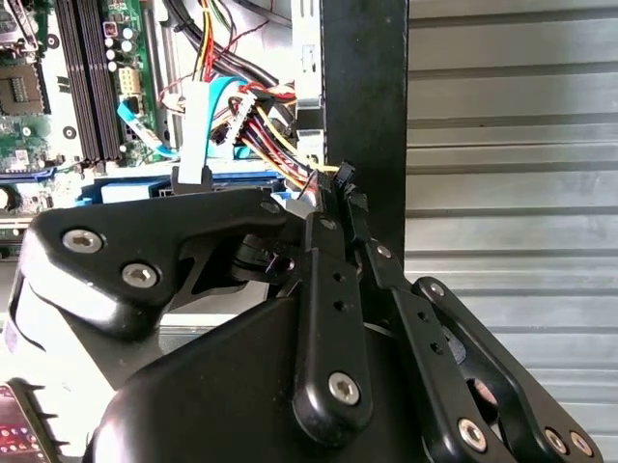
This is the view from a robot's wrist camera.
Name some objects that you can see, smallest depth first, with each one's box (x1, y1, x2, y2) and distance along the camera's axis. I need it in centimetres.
black metal bar: [322, 0, 408, 261]; 16.1 cm
computer motherboard: [0, 0, 158, 259]; 32.5 cm
black RAM module: [55, 0, 122, 162]; 33.0 cm

